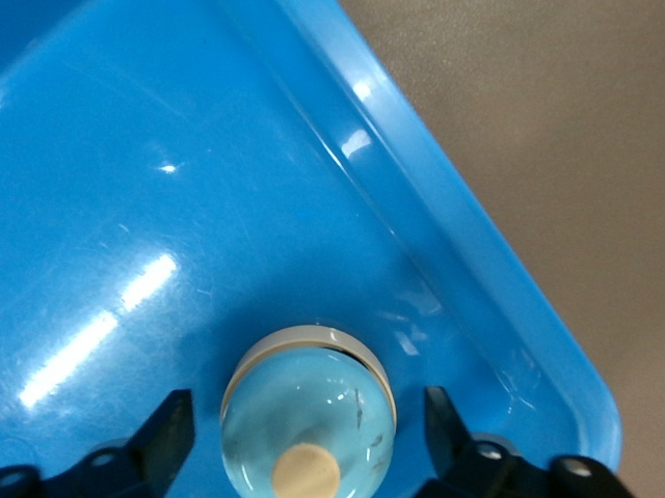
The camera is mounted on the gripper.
[request] What is the distance between the camera and the blue bell at (313, 398)? Use centimeters. A rough figure will do. Spell it out.
[reply] Thirteen centimetres.
[request] How much distance separates the camera from the surface at (630, 418)? Use centimeters. A rough figure will do. Spell it out.
[reply] Sixteen centimetres.
[request] 30 centimetres — is the surface at (184, 146) closer than that to the camera?
[reply] Yes.
[request] What depth would a depth sensor at the camera report for the surface at (79, 228)? Use centimeters. A rough figure will do. Spell it out.
[reply] Fifteen centimetres.
[request] Depth reading at the surface at (4, 361)? Use centimeters. A rough figure will do. Spell it out.
[reply] Fifteen centimetres.
